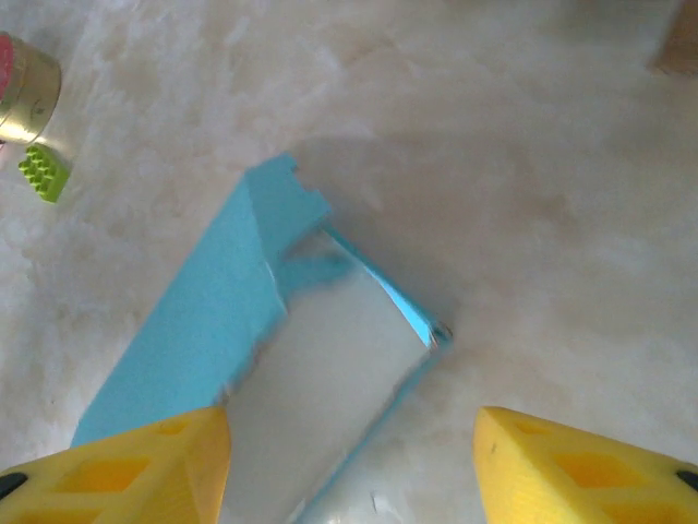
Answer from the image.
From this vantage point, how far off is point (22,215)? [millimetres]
406 mm
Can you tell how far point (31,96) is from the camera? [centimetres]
39 cm
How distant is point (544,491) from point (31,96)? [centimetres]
50 cm
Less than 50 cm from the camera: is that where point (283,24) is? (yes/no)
Yes
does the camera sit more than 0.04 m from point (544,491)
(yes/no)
Yes
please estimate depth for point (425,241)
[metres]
0.21 m
